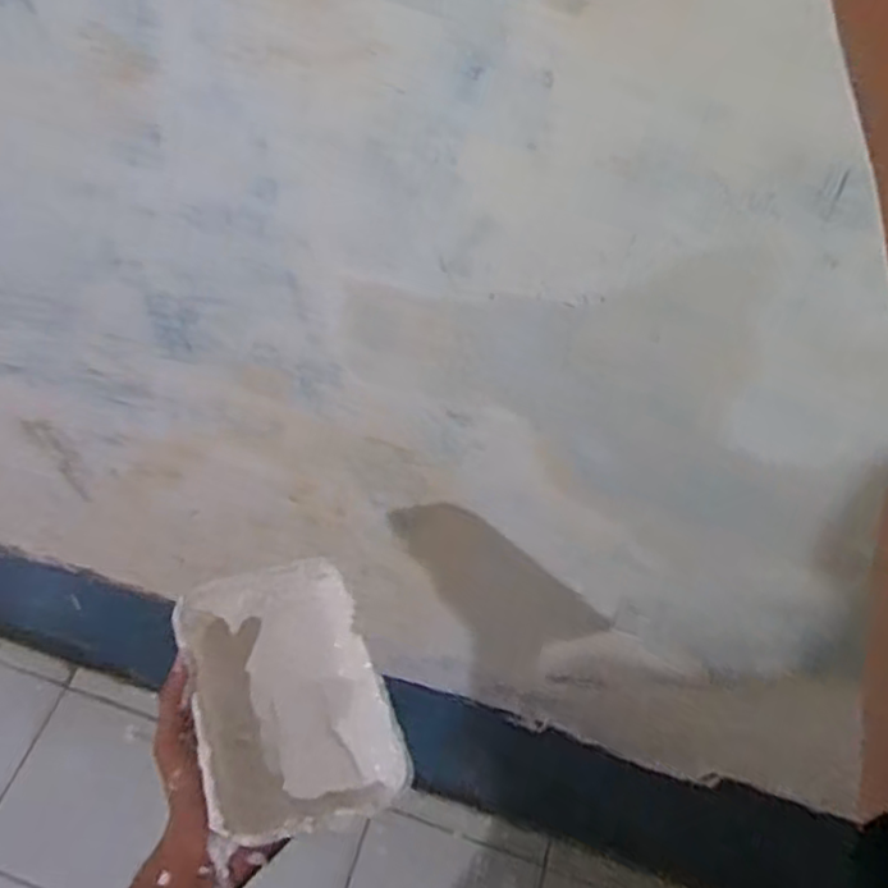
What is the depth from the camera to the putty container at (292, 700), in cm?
56.6
